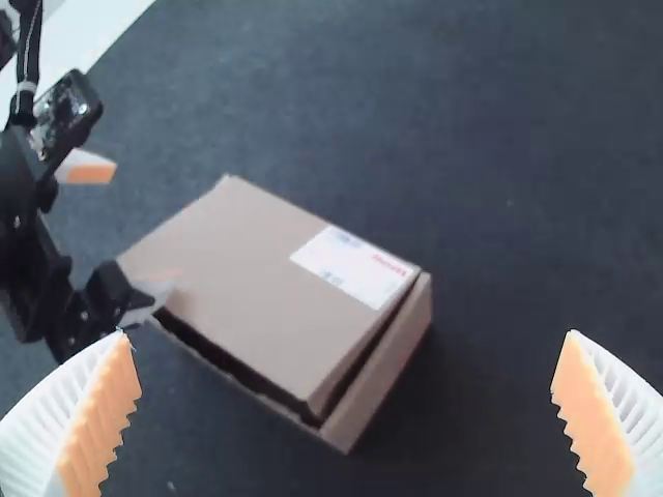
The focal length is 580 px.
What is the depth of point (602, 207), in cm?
46.9
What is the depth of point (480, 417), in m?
0.405
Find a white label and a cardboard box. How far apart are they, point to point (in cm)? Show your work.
White label: at (348, 263), depth ~ 37.5 cm
Cardboard box: at (305, 313), depth ~ 35.0 cm
Gap in the image plane ~ 4.1 cm
Depth gap = 37.5 - 35.0 = 2.5 cm
Total distance = sqrt(gap in the image plane**2 + depth gap**2) = sqrt(4.1**2 + 2.5**2) = 4.8 cm
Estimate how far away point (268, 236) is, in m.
0.391
